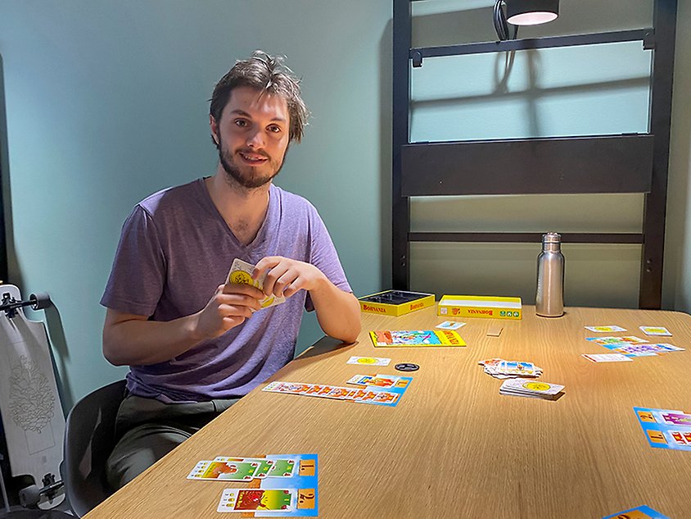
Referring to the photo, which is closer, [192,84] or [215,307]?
[215,307]

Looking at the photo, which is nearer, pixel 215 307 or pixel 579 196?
pixel 215 307

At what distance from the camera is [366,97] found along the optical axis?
2070mm

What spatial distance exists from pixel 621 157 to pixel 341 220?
3.08ft

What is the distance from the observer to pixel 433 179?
1.94m

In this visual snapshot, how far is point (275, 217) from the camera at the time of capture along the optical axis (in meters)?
1.57

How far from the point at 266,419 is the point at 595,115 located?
1471 millimetres

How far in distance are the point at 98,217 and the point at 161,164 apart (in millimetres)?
363

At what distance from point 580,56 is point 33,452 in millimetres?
2507

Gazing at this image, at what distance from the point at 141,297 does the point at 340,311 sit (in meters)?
0.47

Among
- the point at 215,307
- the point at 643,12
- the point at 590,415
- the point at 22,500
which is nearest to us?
the point at 590,415

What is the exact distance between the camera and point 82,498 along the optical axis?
1.15 m

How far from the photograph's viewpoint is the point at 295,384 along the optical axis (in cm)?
115

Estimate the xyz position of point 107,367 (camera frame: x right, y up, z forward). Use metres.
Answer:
(-1.00, -0.45, 2.48)

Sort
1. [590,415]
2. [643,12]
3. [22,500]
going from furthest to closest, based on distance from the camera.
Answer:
1. [22,500]
2. [643,12]
3. [590,415]

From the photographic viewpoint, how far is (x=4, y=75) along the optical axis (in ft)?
8.09

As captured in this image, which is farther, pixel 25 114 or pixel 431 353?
pixel 25 114

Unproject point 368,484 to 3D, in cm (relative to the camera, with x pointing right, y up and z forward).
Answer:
(3, -29, 77)

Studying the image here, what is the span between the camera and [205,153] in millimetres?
2273

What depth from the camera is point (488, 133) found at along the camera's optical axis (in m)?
1.97

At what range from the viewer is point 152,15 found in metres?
2.27

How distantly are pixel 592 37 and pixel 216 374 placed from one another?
4.80 ft

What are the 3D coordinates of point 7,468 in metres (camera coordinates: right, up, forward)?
(-1.42, -0.88, 2.48)
